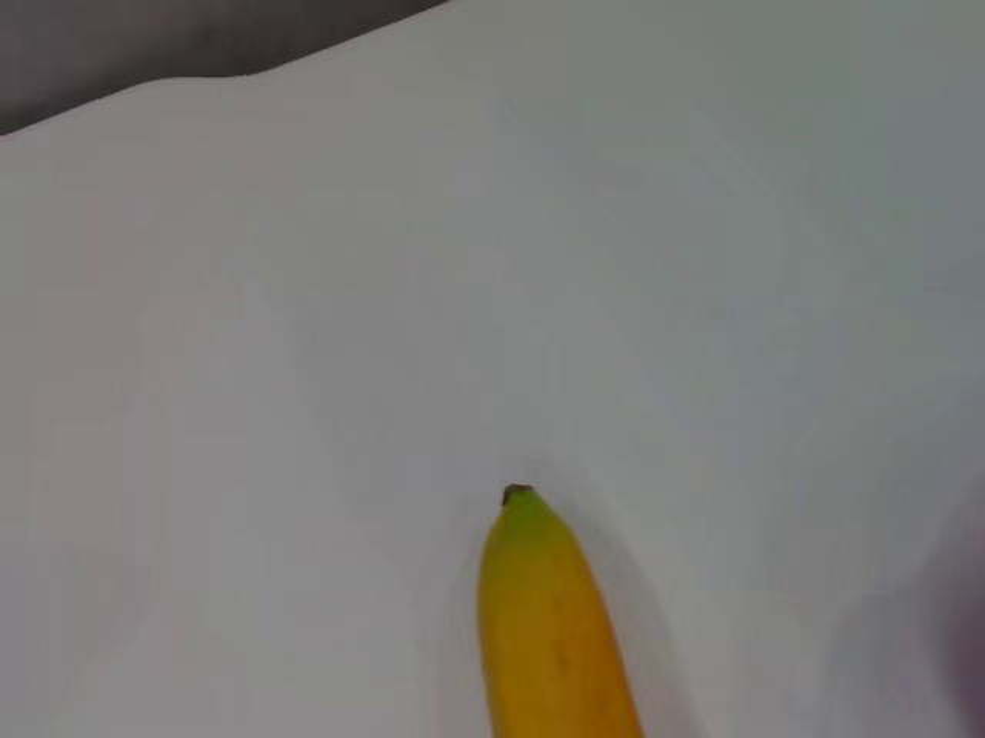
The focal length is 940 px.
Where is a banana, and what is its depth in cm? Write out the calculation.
Pixel: (551, 661)
Edge pixels: (480, 638), (601, 604)
Size in the image = √((601 - 480)² + (638 - 604)²) = 126 px
Physical size ≈ 3.2 cm
Distance = focal length × physical size / size in the image = 940 × 3.2 / 126 = 23.9 cm
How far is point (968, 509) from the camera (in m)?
0.260
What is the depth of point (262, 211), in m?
0.369
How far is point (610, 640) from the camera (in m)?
0.235
